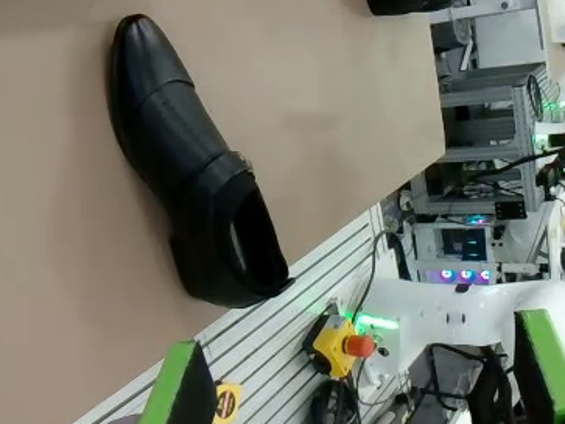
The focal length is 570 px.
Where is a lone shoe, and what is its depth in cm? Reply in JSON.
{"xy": [198, 180], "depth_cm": 44.4}
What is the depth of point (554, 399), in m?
0.104
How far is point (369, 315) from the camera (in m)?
1.029
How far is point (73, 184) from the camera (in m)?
0.416
